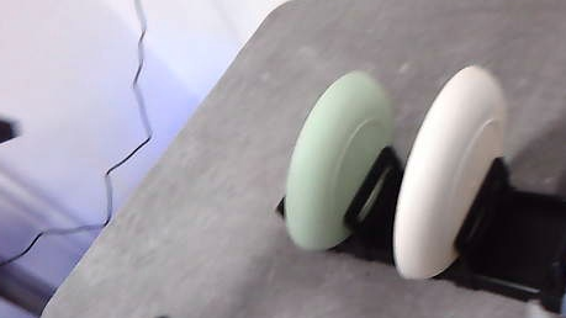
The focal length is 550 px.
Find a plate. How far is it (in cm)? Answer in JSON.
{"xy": [459, 141], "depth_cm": 42.9}
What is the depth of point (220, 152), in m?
0.924
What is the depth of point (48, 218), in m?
1.426
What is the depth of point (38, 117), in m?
1.260
